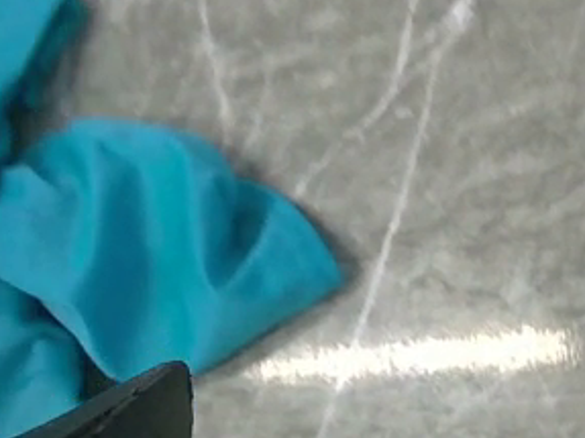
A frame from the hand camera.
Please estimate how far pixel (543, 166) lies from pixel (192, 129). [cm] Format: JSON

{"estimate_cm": 20.5}

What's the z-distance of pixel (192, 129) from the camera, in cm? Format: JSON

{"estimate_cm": 46.6}

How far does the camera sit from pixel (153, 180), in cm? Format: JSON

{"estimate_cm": 42.6}

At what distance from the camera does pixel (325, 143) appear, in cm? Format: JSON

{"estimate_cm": 41.4}

